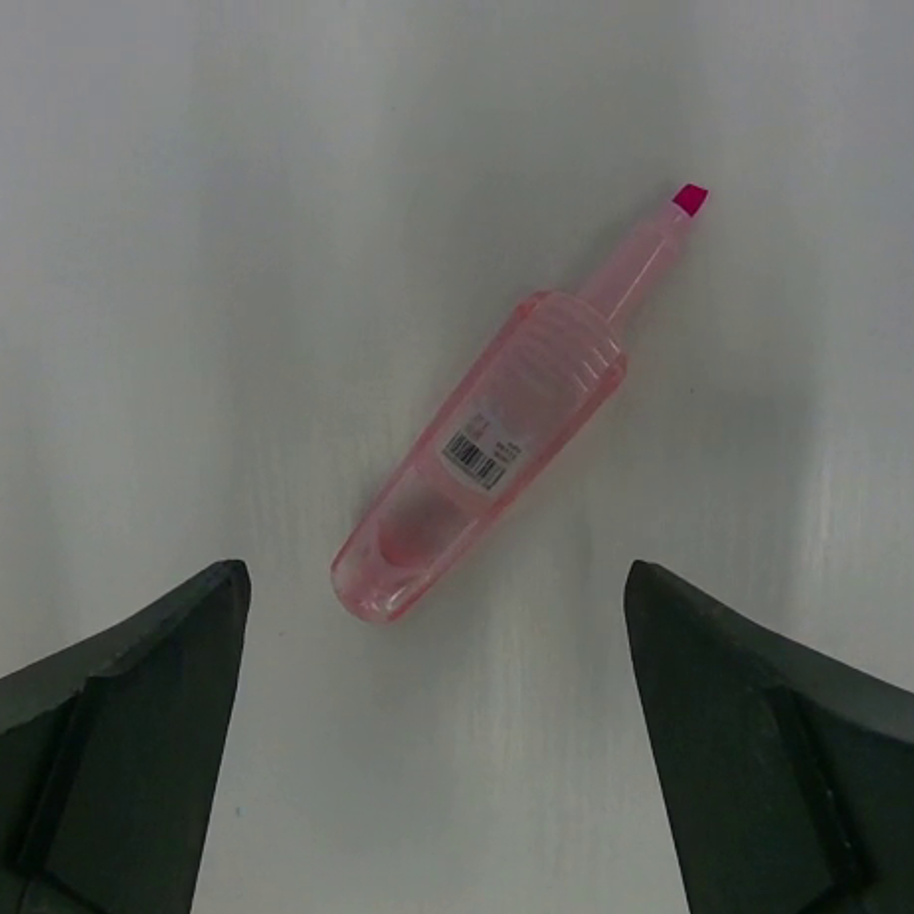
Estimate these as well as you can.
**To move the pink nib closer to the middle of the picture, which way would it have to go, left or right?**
left

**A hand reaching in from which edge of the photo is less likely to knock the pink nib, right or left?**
left

